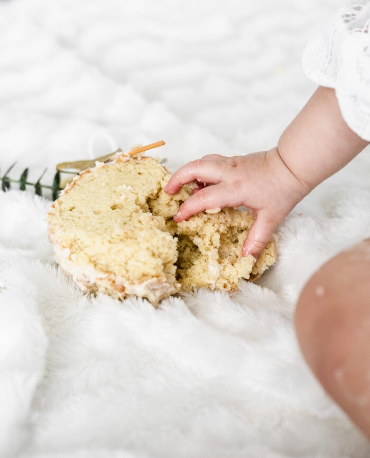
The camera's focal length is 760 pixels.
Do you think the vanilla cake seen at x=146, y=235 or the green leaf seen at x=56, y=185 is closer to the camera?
the vanilla cake
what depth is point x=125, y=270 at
44.8 cm
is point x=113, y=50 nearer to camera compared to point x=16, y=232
no
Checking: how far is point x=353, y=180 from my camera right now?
60.3 cm
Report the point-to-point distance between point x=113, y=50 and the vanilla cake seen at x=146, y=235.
38.3 cm
